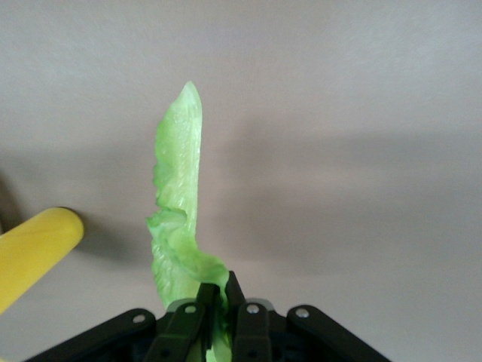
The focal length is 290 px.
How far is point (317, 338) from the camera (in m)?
0.100
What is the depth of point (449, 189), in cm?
29.5
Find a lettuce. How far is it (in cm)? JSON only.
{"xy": [181, 267], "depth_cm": 15.4}
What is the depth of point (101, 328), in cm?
10.5
